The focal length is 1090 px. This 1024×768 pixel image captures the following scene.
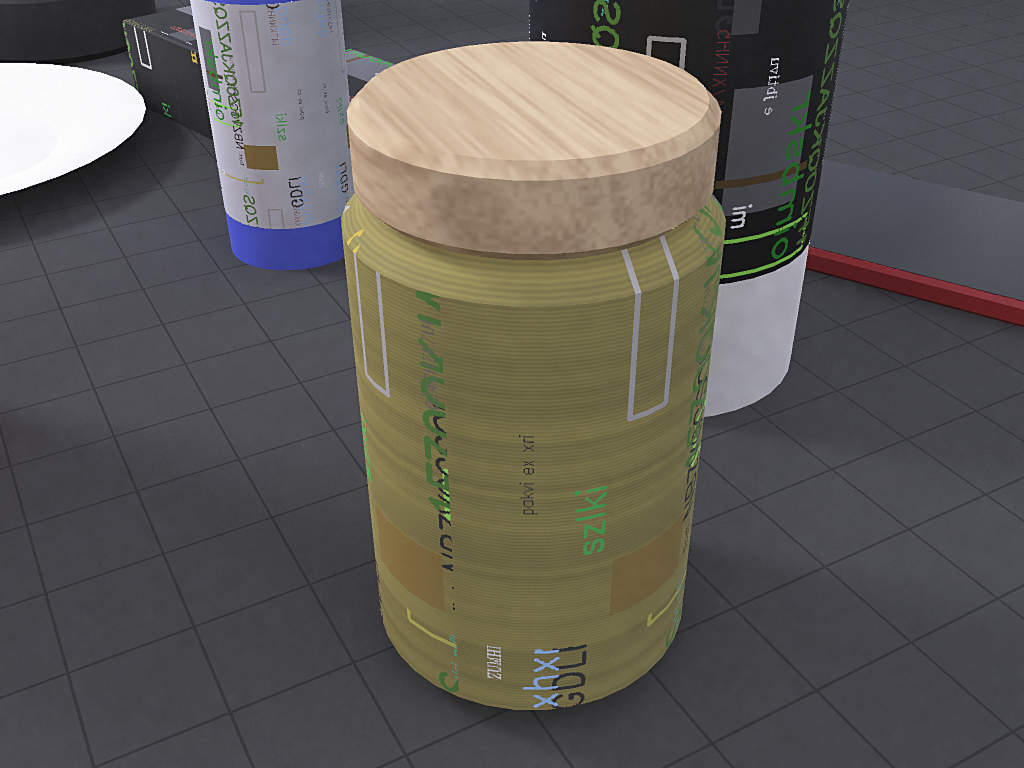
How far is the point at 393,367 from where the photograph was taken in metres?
0.170

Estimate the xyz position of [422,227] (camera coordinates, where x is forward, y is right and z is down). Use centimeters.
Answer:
(15.5, -1.3, -2.2)

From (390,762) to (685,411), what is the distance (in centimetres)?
8.5

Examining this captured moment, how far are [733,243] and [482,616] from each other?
11.8 cm

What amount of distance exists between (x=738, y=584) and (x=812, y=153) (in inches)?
4.12

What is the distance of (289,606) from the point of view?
0.762ft

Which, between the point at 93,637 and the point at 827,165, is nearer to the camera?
the point at 93,637

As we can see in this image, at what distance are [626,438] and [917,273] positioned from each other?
0.203m

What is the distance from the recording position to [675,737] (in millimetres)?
204

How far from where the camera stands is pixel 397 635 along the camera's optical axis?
0.690 ft

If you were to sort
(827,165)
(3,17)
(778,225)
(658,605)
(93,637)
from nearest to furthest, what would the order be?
1. (658,605)
2. (93,637)
3. (778,225)
4. (827,165)
5. (3,17)

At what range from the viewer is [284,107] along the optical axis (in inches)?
12.93

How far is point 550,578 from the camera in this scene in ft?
0.601

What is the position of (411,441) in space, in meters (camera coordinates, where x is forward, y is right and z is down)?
(0.176, -0.016, 0.009)

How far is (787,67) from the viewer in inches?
9.47

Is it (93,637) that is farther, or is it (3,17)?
(3,17)

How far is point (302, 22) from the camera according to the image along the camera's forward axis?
1.044 ft
